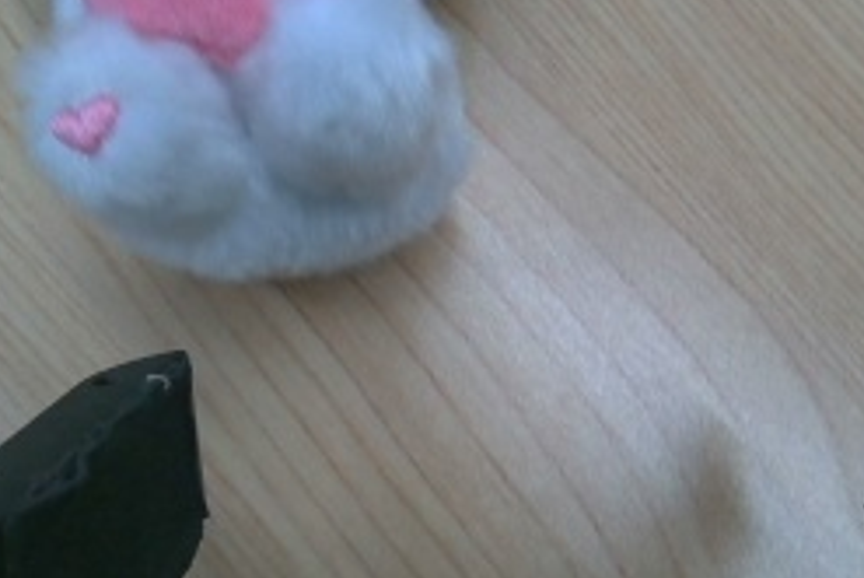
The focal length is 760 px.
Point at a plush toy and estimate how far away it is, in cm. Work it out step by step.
Position in the image: (250, 124)
Endpoints: (26, 99), (459, 99)
Span in the image = 459 - 26 = 433 px
Actual span: about 5.4 cm
Depth = focal length * actual span / span in the image = 760 * 5.4 / 433 = 9.5 cm
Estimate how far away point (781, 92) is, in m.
0.139
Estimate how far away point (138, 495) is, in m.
0.077
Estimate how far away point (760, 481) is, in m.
0.124
